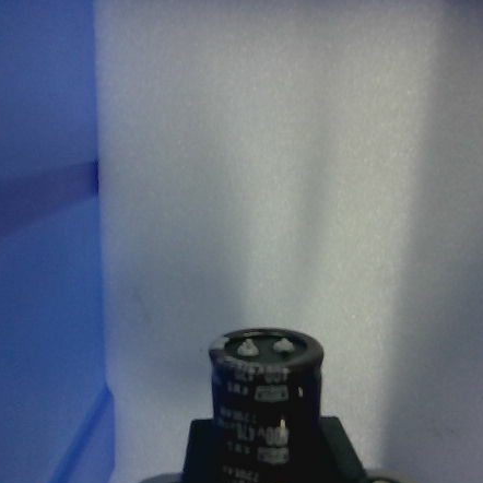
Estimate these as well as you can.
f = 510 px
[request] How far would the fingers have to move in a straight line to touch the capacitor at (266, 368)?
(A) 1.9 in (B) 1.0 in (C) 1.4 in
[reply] (A) 1.9 in
